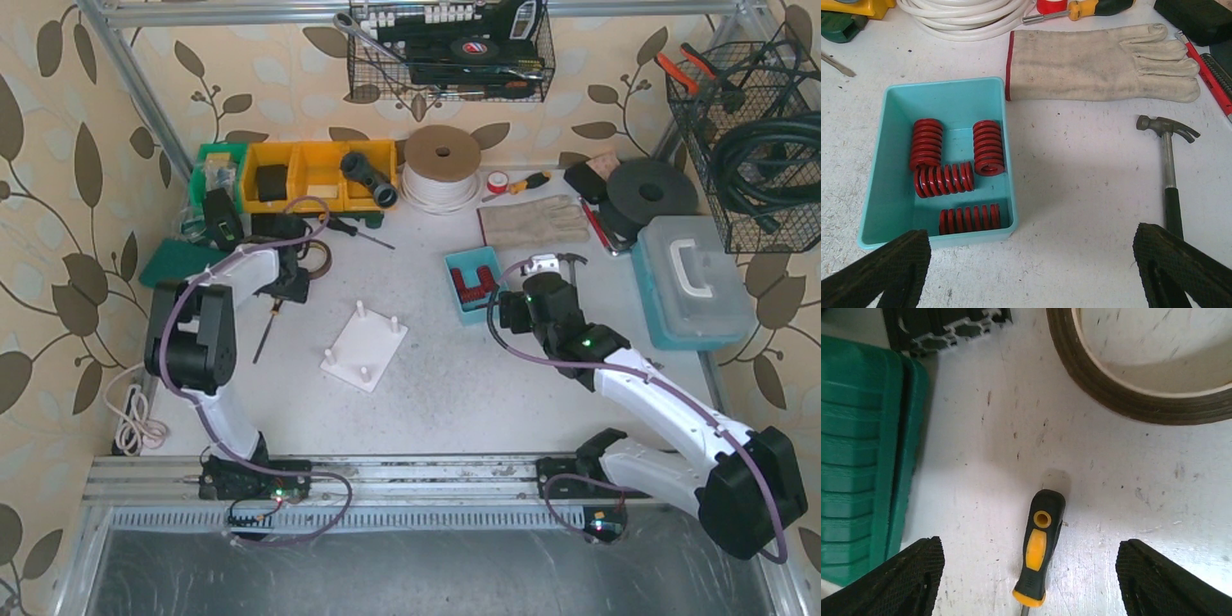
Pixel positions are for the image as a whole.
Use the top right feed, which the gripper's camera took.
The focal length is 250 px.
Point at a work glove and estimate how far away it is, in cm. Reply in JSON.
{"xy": [1104, 64], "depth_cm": 31.2}
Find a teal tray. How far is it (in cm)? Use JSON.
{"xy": [892, 154], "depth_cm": 21.5}
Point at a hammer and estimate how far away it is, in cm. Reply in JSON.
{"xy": [1167, 167], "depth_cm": 26.1}
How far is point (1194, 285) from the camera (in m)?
0.061
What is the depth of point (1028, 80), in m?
0.307
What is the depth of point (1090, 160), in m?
0.275
